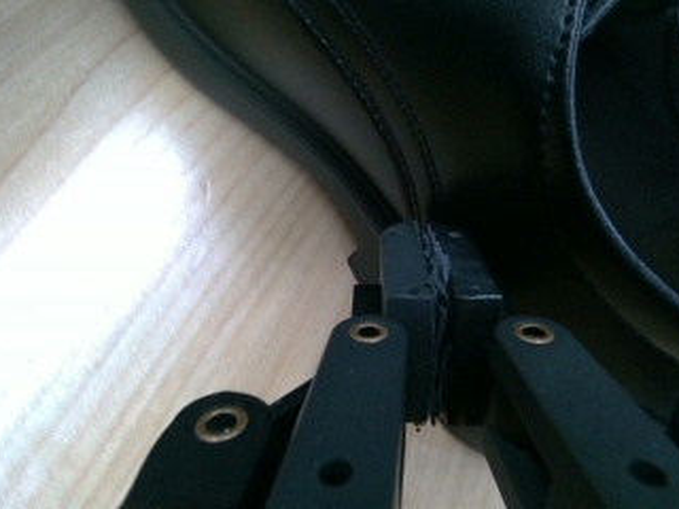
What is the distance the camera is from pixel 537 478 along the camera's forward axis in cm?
6.5

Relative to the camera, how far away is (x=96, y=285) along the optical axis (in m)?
0.123

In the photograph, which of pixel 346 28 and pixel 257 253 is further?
pixel 257 253

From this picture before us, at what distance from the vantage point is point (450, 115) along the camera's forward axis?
0.092 metres

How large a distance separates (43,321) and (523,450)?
0.112 meters

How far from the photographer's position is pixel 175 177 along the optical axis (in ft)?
0.460

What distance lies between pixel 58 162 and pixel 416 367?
11.1 centimetres

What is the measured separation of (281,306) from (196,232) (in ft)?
0.107

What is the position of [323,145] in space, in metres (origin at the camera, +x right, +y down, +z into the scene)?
(-0.004, -0.032, 0.136)

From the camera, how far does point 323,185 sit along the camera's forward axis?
0.506ft

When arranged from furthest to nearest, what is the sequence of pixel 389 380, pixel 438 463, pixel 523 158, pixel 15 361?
pixel 438 463 > pixel 15 361 > pixel 523 158 > pixel 389 380

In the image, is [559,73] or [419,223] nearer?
[559,73]

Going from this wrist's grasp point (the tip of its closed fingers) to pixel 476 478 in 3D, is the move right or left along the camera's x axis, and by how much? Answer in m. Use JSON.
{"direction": "right", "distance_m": 0.025}

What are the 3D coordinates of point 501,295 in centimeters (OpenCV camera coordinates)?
(2.9, 0.7, 7.9)

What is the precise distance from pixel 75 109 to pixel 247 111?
4.8 centimetres

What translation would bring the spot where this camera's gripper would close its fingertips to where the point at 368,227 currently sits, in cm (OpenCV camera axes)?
(-1.0, -1.0, 2.6)

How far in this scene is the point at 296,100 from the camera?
130 millimetres

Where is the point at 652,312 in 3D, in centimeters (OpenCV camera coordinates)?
(5.9, 1.1, 8.2)

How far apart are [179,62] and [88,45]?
0.083ft

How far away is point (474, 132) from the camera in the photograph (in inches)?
3.57

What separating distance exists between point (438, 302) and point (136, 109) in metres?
0.111

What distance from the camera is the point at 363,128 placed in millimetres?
113

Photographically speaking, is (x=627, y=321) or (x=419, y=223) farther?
(x=419, y=223)

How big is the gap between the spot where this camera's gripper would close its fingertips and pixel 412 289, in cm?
3.0

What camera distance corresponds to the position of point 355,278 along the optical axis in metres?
0.150

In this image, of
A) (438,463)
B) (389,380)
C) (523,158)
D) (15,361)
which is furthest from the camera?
(438,463)

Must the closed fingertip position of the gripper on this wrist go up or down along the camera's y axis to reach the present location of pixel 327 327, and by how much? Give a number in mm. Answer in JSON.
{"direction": "down", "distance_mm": 20}
